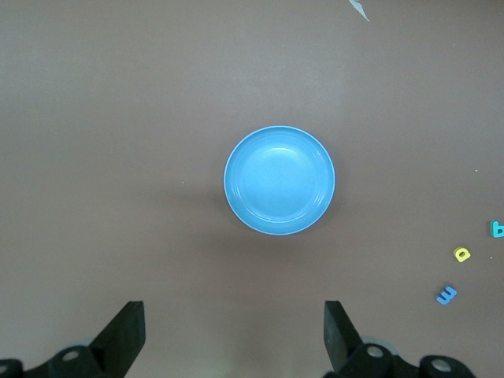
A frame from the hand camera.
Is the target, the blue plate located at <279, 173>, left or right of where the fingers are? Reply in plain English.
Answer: Compared with the jaws, the blue plate located at <279, 173> is off to the right.
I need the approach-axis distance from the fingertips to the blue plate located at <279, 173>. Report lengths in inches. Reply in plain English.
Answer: Only counting the approach direction, the blue plate located at <279, 173> is forward of the fingertip plane by 15.8 in.
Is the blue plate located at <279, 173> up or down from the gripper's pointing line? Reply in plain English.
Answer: In the tool frame, pointing straight at the blue plate located at <279, 173> requires the gripper to move up.
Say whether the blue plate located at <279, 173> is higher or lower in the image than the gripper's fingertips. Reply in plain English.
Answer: The blue plate located at <279, 173> is higher in the image.
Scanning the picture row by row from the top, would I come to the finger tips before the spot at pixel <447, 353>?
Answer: Yes.
